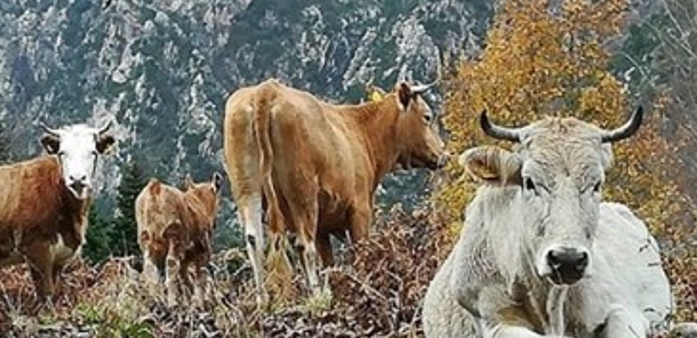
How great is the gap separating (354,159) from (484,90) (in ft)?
68.1

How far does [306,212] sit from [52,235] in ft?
12.2

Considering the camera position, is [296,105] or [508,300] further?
[296,105]

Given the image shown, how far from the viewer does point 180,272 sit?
599 inches

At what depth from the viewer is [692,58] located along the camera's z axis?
26.0 meters

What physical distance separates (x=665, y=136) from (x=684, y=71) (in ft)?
30.8

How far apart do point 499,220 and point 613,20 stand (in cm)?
3033

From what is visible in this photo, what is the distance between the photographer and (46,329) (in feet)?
27.5

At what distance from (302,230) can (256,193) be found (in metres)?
0.50

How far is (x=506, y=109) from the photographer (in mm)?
32346

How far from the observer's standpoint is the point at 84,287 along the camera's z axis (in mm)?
13840

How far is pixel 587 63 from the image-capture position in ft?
112

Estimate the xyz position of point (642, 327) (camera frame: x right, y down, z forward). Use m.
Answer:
(1.33, 0.72, 6.09)

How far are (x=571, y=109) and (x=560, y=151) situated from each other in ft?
88.7

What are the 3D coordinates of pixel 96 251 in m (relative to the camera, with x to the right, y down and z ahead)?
(-6.39, 2.09, 33.26)

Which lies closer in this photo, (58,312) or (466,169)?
(466,169)

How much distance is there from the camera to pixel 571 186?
19.6 feet

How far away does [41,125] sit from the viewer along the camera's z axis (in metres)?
15.1

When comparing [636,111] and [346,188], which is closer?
[636,111]

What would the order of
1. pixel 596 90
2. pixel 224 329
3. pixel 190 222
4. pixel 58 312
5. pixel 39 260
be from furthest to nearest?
pixel 596 90, pixel 190 222, pixel 39 260, pixel 58 312, pixel 224 329

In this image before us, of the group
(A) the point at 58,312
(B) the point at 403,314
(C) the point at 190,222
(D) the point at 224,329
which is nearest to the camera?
(D) the point at 224,329

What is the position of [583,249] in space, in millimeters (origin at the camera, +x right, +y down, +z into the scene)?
(996, 340, 5686)

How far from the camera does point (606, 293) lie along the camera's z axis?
6198 millimetres
